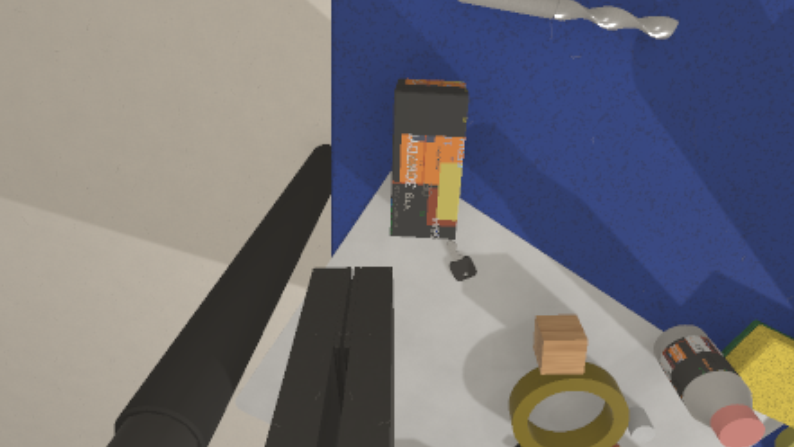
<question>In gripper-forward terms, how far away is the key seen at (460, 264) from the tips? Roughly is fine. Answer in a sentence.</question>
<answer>The forward offset of the key seen at (460, 264) from the gripper's fingertips along the approach axis is 254 mm.</answer>
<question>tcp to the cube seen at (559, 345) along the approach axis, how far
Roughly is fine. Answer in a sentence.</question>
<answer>In the pointing direction, the distance still to close between the jaws and the cube seen at (559, 345) is 214 mm.</answer>
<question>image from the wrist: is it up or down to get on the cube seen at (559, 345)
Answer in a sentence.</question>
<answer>For pointing at the cube seen at (559, 345), the required shift in the wrist image is down.</answer>
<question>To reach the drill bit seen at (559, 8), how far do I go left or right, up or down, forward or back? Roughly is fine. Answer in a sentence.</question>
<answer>To touch the drill bit seen at (559, 8), the robot must shift its gripper 109 mm right, 36 mm up and 254 mm forward.</answer>
